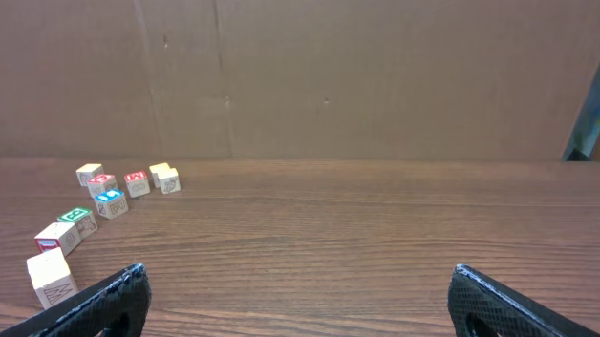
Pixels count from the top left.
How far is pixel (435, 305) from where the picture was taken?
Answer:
12.0 in
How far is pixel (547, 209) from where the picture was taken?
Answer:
17.8 in
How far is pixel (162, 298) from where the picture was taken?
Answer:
12.6 in
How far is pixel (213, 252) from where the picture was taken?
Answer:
15.0 in
